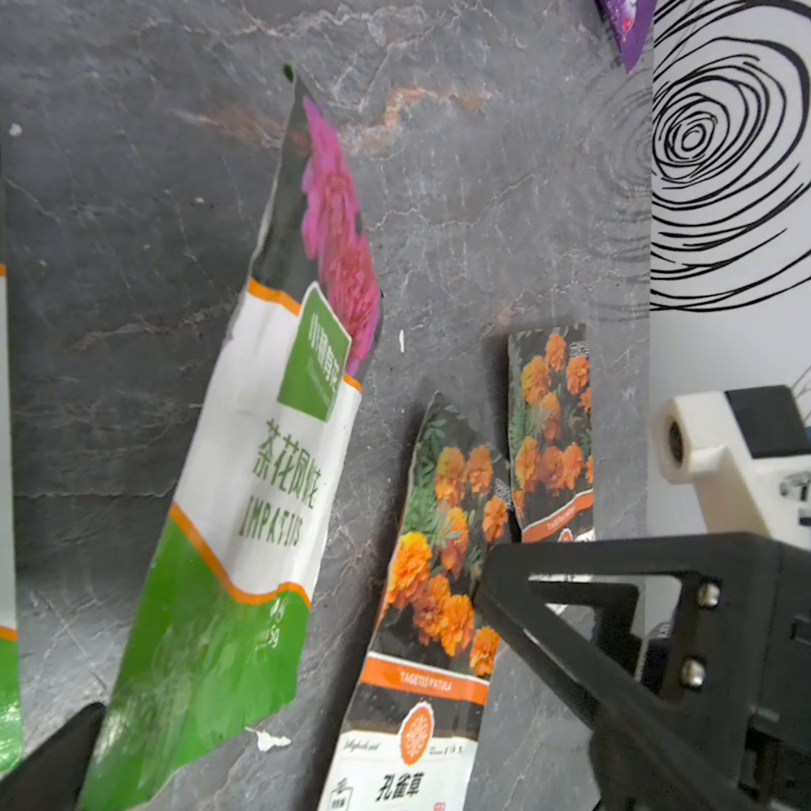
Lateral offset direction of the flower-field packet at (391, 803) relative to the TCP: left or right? Easy: right.
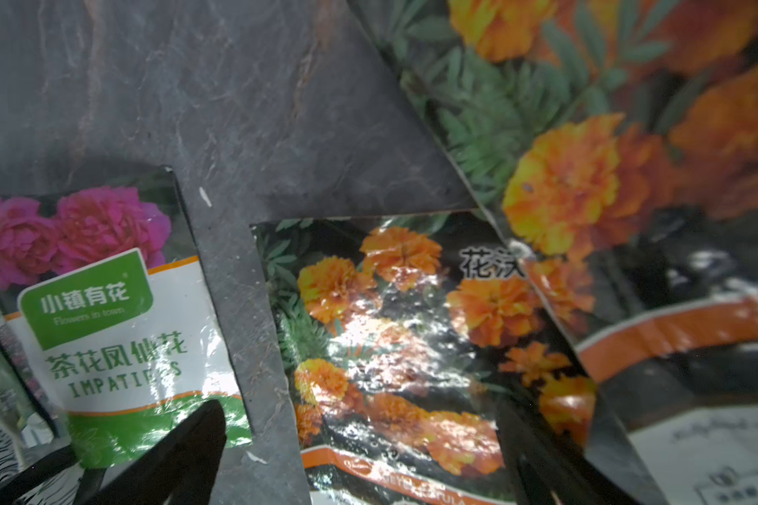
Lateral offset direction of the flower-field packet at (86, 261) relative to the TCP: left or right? Easy: left.
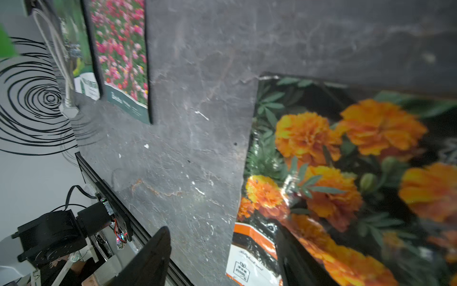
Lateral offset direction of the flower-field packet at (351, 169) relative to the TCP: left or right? Easy: right.
